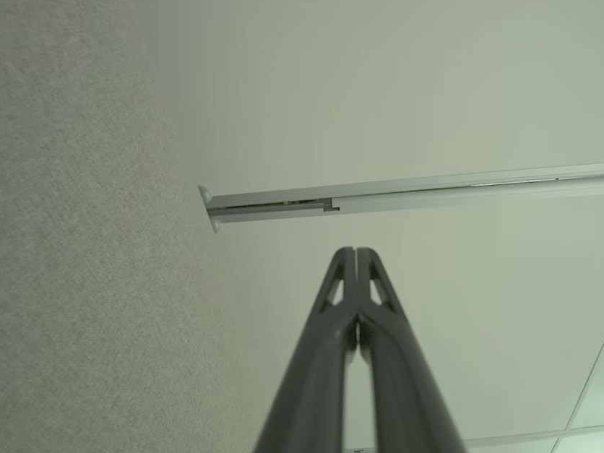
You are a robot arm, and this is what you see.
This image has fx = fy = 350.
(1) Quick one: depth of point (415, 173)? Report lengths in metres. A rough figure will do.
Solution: Maybe 0.71m.
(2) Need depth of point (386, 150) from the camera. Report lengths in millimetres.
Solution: Looks like 695mm.
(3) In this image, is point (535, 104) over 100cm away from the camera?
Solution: Nope
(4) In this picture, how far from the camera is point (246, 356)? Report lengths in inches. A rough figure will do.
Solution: I'd estimate 20in.
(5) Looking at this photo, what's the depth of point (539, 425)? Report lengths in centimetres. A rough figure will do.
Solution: About 114cm from the camera.
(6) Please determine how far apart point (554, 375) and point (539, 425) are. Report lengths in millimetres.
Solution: My estimate is 306mm.
